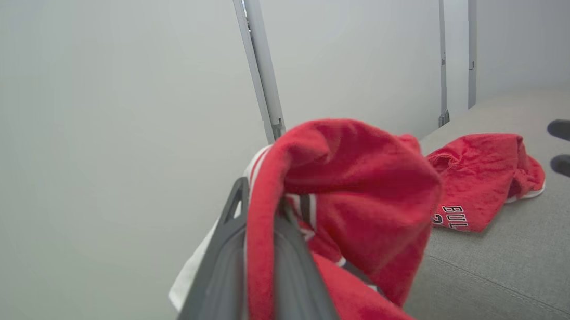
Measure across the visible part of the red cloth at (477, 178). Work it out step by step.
True span ≈ 12.7 cm
Edges: (453, 140), (498, 210)
Span in pixels = sqrt((498 - 453)^2 + (210 - 140)^2) = 83 px
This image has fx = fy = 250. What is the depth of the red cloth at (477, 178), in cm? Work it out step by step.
Distance from the camera = focal length * true span / span in pixels = 250 * 12.7 / 83 = 38.3 cm
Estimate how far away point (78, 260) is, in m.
0.52
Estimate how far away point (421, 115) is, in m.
1.23
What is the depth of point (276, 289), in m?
0.06
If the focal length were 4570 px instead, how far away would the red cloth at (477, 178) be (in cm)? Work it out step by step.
Distance from the camera = focal length * true span / span in pixels = 4570 * 12.7 / 83 = 699.3 cm
